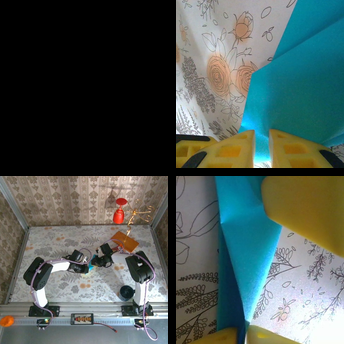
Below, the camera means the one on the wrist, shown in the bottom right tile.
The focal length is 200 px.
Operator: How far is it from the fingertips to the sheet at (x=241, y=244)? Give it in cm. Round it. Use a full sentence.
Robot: The distance separating the sheet at (x=241, y=244) from the fingertips is 4 centimeters.
